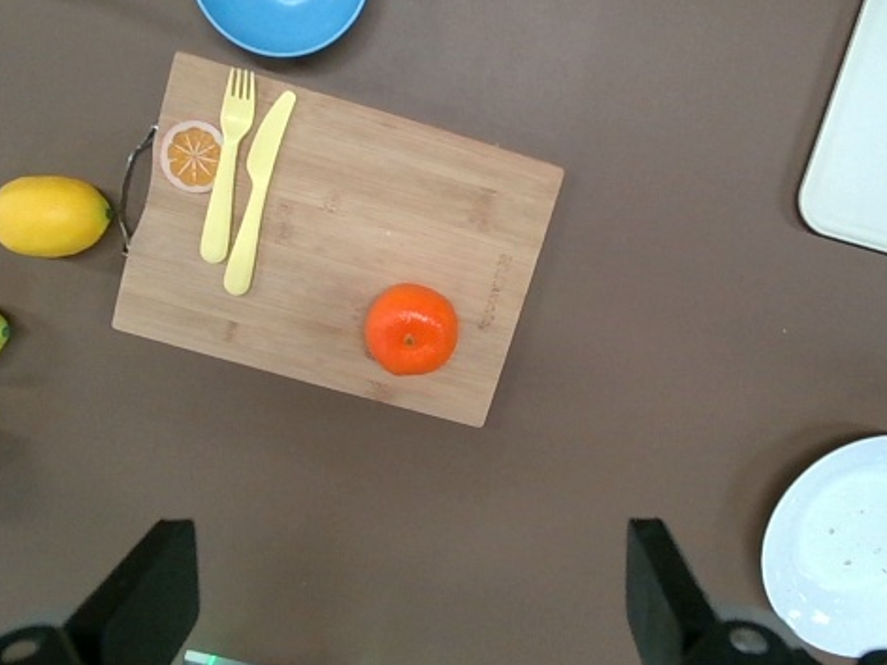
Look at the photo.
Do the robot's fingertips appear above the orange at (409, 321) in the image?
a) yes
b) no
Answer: b
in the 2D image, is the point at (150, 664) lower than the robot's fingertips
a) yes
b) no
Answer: a
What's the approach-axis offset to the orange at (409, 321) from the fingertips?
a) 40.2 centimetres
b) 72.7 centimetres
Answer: a
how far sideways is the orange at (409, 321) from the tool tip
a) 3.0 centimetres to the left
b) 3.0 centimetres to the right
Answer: a
